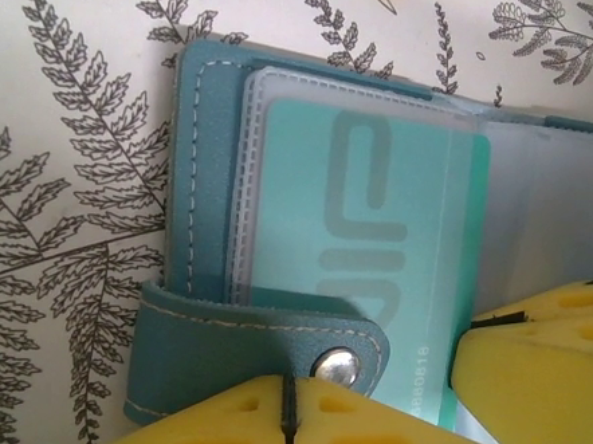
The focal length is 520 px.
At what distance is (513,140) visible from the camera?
0.13 metres

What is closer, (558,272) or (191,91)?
(191,91)

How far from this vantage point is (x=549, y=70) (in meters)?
0.15

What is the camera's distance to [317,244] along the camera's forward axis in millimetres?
98

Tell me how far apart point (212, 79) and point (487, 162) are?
0.216 feet

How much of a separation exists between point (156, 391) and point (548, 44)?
0.14 m

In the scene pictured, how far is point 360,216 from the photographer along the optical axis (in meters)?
0.10

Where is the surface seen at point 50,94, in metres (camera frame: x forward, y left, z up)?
(0.080, 0.039, 0.020)

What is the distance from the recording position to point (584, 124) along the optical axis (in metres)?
0.14

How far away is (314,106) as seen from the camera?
95mm

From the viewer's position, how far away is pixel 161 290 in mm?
86

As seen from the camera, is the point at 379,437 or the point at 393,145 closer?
the point at 379,437

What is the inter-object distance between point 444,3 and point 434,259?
6.2cm

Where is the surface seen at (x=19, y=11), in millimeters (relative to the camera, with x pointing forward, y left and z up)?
(77, 42, 32)

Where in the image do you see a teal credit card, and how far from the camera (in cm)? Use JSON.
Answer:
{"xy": [381, 226], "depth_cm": 10.4}

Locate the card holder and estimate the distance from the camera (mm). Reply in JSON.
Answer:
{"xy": [204, 176], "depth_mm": 88}

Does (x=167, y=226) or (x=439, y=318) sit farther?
(x=439, y=318)

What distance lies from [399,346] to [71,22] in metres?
0.09

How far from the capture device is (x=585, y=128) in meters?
0.14
